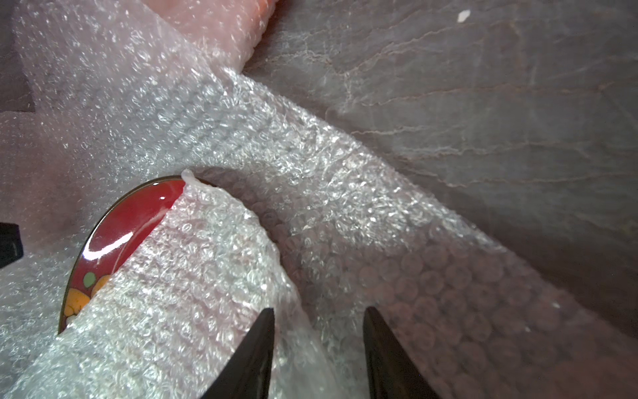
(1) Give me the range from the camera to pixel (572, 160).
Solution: From the viewpoint of this photo, pixel (572, 160) is 100 millimeters away.
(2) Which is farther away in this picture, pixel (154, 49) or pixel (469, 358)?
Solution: Of pixel (154, 49) and pixel (469, 358), the more distant from the viewpoint is pixel (154, 49).
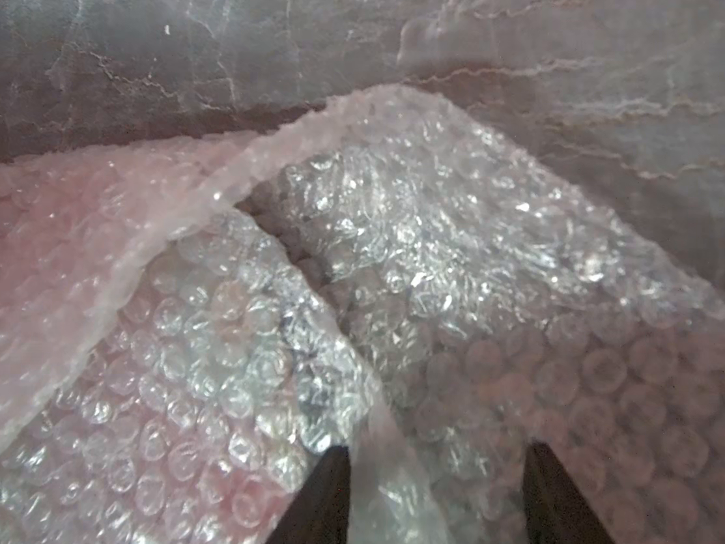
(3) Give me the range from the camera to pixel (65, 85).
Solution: From the viewpoint of this photo, pixel (65, 85) is 180 millimeters away.
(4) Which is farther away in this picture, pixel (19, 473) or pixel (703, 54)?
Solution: Of pixel (19, 473) and pixel (703, 54), the more distant from the viewpoint is pixel (19, 473).
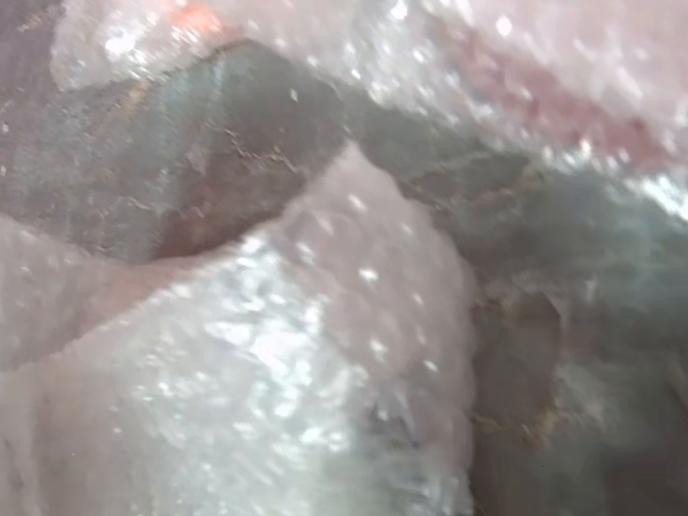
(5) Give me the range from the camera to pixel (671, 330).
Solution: From the viewpoint of this photo, pixel (671, 330) is 116 millimeters away.
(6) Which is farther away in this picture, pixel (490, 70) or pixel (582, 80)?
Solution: Of pixel (490, 70) and pixel (582, 80), the more distant from the viewpoint is pixel (490, 70).
